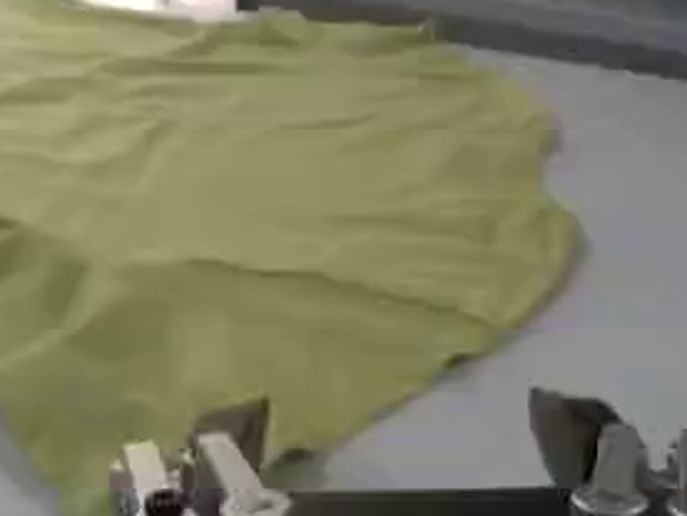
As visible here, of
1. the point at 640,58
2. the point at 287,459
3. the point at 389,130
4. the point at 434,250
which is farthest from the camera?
the point at 640,58

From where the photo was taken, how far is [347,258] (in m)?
0.355

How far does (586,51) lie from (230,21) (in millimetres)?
1001

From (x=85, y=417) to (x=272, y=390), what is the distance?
5.9 centimetres

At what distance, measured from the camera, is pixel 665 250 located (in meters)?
0.402

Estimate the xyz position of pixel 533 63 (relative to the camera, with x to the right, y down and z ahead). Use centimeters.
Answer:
(15.7, -15.9, 66.9)

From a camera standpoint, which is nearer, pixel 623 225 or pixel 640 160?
pixel 623 225

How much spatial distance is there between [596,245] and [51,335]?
25.2 centimetres

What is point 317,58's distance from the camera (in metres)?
0.613

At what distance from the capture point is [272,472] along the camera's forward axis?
246mm

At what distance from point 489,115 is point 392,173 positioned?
0.127 meters

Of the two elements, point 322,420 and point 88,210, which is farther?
point 88,210

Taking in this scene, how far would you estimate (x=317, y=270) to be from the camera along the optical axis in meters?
0.345

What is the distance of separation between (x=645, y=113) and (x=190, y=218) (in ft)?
1.208

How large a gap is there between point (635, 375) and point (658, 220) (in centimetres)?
14.9

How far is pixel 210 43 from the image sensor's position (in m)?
0.609

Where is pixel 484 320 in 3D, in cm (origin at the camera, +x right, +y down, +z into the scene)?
(5.6, 2.4, 32.3)

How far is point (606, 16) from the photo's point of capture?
3.754 feet

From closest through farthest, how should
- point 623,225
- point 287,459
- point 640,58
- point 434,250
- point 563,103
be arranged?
point 287,459 → point 434,250 → point 623,225 → point 563,103 → point 640,58

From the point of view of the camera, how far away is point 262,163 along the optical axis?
43.7 centimetres

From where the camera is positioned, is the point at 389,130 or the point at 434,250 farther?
the point at 389,130

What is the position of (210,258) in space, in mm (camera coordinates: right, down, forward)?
(-55, 0, 346)

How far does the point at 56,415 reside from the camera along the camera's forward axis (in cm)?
24.8
